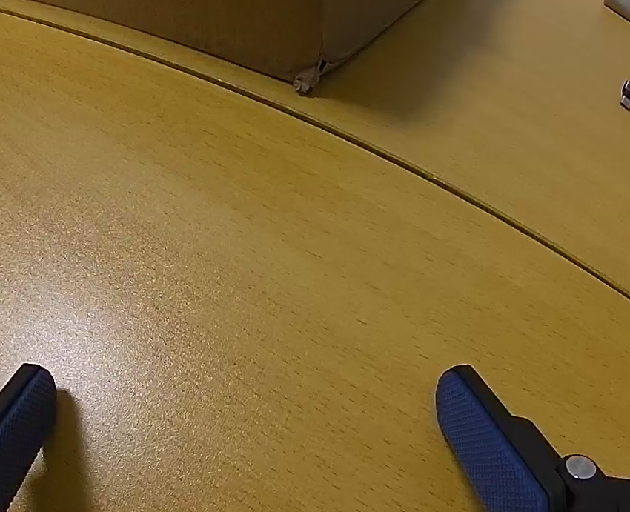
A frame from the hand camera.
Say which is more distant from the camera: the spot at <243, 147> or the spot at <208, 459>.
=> the spot at <243, 147>
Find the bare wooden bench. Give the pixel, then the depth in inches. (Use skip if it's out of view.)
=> <180, 244>, 5.4 inches
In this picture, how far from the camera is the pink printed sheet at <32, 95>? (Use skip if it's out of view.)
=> skip
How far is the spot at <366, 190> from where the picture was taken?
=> 6.2 inches
